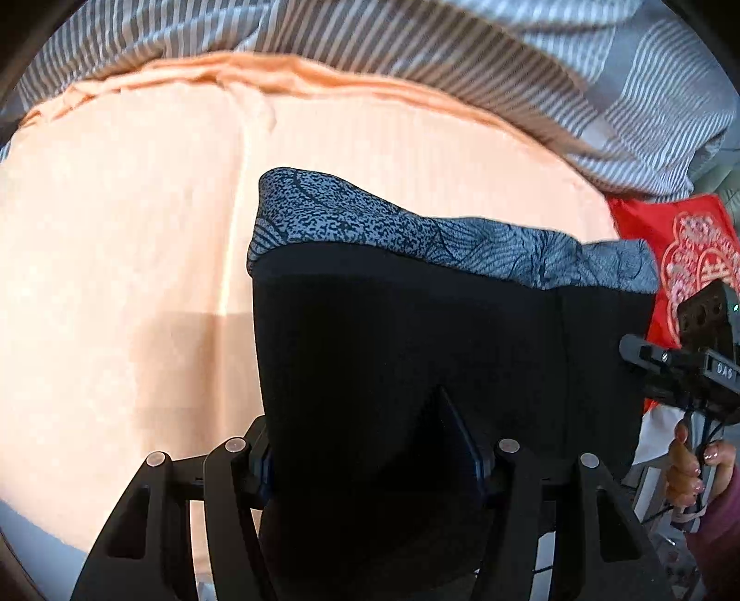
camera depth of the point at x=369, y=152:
22.9 cm.
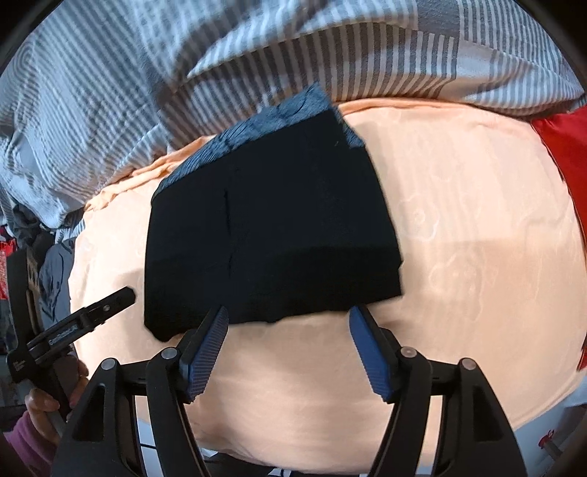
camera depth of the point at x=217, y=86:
20.3 cm.
